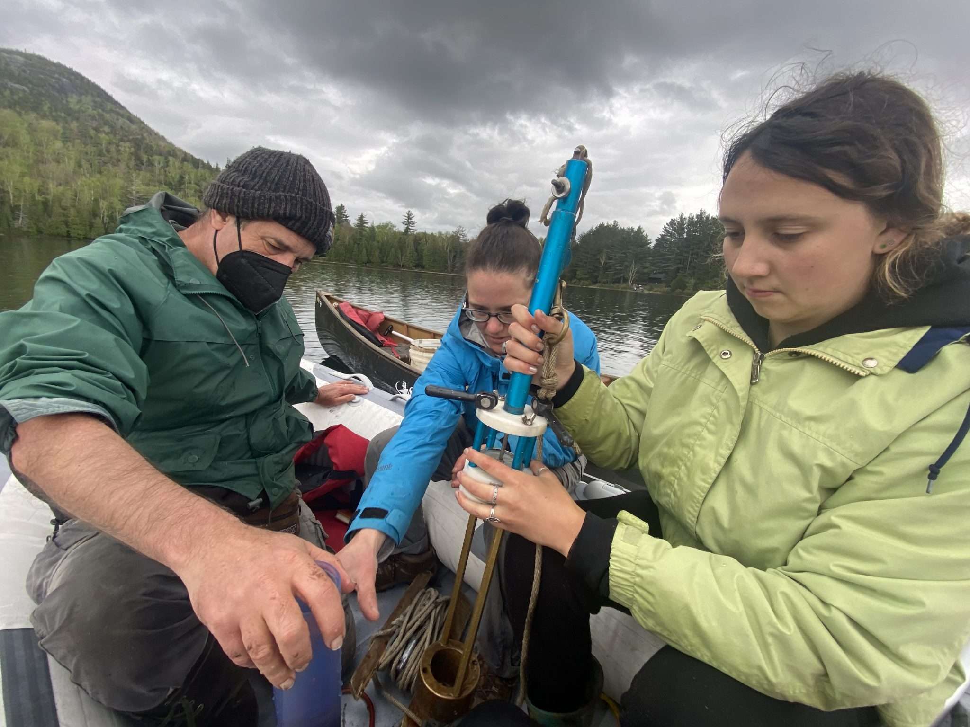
the brass tube at (478, 608) grasp width: 1.4 cm
straight-line distance the wet jacket sleeve at (411, 452) to the black face mask at (251, 275): 44.8 cm
the brass tube at (478, 608) / the white rope at (412, 637) distance: 32.1 cm
